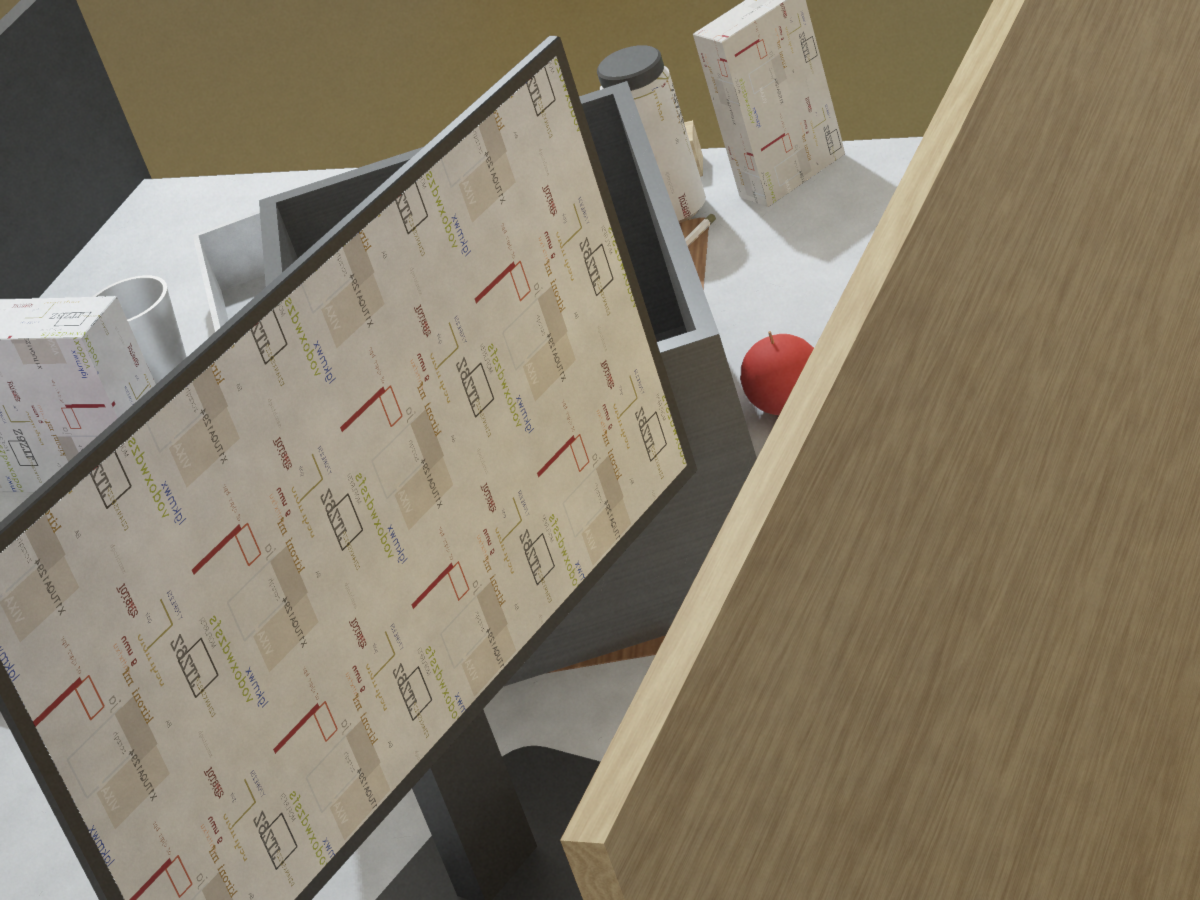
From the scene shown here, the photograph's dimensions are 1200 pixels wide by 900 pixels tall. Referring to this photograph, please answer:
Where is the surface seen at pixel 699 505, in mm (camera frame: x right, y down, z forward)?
(67, 37, 1841)

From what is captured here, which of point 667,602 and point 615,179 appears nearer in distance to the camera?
point 667,602

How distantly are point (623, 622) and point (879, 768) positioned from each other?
1.653 ft

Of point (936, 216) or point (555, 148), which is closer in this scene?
point (936, 216)

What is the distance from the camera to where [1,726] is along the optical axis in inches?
79.84

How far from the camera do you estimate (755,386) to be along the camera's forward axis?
2.048 m

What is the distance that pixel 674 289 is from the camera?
215.6 centimetres

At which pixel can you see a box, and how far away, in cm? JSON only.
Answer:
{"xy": [769, 96], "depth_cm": 230.4}

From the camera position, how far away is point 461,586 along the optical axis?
1.625 meters

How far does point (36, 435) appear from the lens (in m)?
2.246

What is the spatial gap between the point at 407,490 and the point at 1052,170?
44.3 cm

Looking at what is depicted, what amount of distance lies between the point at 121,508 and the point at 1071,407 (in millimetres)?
620

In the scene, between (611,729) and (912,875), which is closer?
(912,875)

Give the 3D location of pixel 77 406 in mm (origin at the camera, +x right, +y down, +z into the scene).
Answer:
(-422, -35, 2206)

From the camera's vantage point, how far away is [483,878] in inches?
66.87

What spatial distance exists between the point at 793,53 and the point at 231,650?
100.8cm

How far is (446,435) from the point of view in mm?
1595

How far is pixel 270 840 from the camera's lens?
152.4 centimetres
